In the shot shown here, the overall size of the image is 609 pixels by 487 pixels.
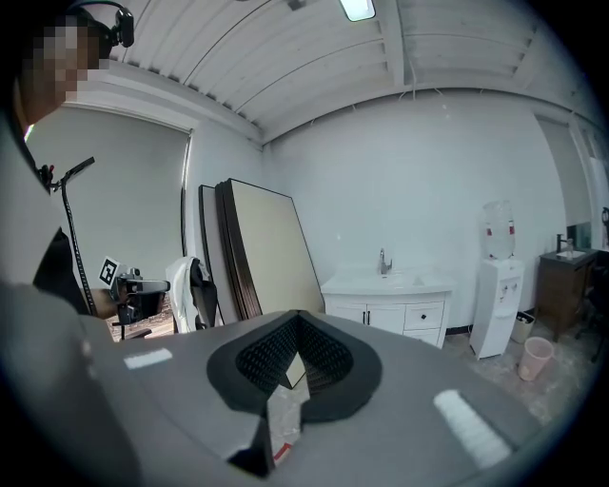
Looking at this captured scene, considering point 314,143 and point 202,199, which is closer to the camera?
point 202,199

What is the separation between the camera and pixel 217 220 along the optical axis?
47.76 inches

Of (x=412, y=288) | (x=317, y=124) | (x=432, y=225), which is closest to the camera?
(x=412, y=288)

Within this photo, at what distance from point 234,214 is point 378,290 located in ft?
4.082

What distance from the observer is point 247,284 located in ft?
3.346

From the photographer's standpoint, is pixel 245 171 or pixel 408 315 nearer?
pixel 408 315

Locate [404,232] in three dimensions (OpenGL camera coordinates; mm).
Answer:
(1034, 73, -1247)

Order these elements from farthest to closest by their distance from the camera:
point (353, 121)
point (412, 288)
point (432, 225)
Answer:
point (353, 121), point (432, 225), point (412, 288)

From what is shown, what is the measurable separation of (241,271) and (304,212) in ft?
3.526

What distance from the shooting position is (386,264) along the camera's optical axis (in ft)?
4.374

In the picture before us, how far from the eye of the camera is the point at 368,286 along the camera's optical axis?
41.15 inches

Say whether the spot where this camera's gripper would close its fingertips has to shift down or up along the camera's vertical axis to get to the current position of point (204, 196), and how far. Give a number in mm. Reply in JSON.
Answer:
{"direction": "up", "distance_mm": 454}

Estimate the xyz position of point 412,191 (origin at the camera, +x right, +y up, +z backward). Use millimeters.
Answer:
(1116, 483, -1188)

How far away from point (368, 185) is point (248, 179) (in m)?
1.479

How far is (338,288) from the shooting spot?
111.5 cm

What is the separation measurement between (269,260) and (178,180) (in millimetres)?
1312

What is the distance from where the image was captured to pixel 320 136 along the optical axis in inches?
64.58

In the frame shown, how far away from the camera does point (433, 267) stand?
1109 millimetres

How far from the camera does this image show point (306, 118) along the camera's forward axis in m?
1.546

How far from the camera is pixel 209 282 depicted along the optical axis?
783mm

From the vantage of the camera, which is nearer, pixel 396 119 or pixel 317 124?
pixel 396 119

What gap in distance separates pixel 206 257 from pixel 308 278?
106.9cm

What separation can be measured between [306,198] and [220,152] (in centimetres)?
119.5

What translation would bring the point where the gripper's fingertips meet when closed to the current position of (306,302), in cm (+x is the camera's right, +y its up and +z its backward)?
(7.0, -60.2, -131.1)

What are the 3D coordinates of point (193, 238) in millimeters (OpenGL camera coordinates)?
(-969, 14, -1127)

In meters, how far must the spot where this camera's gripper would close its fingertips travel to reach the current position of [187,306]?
1.023

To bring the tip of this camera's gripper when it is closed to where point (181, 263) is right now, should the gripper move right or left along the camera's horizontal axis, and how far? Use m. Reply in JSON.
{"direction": "left", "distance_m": 0.795}
